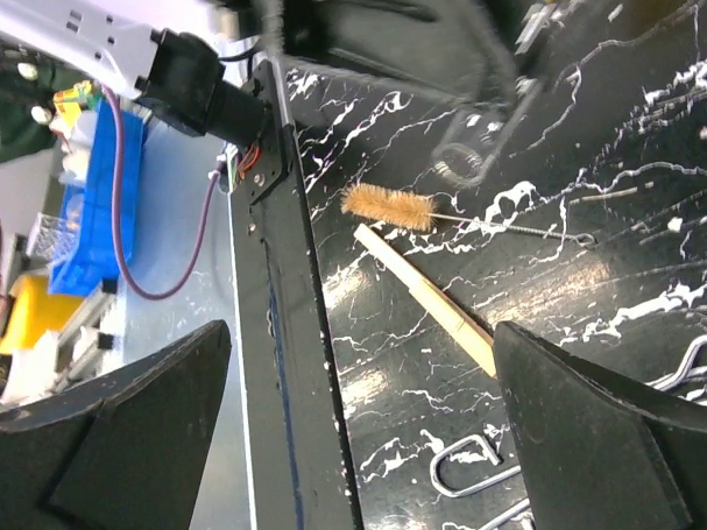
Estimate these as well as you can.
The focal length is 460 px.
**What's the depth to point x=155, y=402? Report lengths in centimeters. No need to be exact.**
10 centimeters

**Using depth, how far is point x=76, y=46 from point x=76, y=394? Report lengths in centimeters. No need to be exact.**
42 centimeters

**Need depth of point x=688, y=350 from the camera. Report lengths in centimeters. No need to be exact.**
21 centimeters

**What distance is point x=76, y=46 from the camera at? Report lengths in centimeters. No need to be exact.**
40 centimeters

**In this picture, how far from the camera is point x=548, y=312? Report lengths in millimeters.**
262 millimeters

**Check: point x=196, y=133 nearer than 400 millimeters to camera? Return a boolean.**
False

